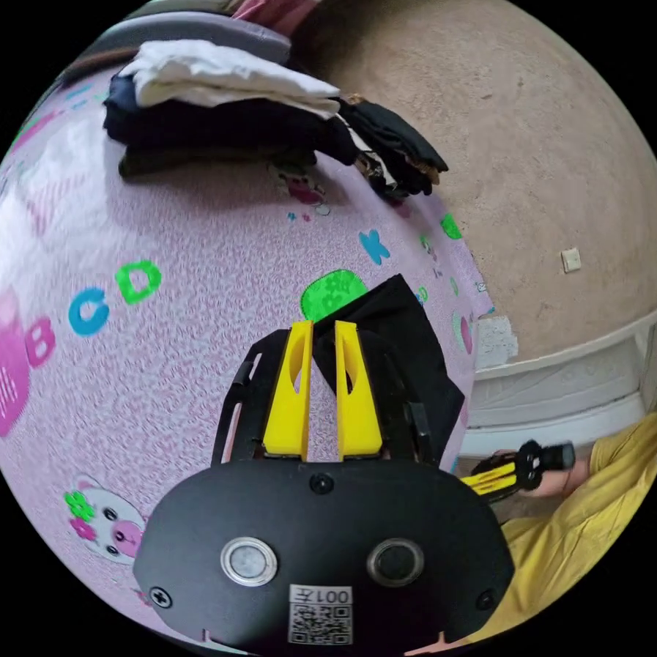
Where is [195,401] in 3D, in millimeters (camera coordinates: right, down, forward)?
(-101, 56, 133)

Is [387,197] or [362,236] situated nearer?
[362,236]

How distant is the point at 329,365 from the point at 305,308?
0.214 ft

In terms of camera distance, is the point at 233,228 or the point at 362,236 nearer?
the point at 233,228

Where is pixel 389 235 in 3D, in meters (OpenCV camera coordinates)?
(0.130, -0.199, 0.407)

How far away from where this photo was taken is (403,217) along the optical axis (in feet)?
1.68

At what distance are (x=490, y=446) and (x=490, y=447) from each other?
13 mm

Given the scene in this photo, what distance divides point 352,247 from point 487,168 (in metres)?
0.72

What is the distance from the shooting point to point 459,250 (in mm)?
702

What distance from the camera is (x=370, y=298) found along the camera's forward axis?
0.28m

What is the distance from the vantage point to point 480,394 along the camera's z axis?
1.41 metres

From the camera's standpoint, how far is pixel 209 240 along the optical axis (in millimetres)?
168

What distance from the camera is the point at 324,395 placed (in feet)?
0.67

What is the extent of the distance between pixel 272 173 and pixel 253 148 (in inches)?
2.10

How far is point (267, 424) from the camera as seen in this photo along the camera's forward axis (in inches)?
2.66

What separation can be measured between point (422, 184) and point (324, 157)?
265mm

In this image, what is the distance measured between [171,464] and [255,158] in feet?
1.16

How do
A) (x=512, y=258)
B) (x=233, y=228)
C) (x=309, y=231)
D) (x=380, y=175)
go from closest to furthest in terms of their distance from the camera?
(x=233, y=228) → (x=309, y=231) → (x=380, y=175) → (x=512, y=258)

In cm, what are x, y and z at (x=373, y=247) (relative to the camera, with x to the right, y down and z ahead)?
(8.1, -14.6, 34.9)

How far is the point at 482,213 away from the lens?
1.895ft

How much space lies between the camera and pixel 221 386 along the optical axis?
0.15 meters

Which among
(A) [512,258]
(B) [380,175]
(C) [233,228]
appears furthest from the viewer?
(A) [512,258]

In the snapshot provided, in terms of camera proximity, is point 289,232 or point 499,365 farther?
point 499,365
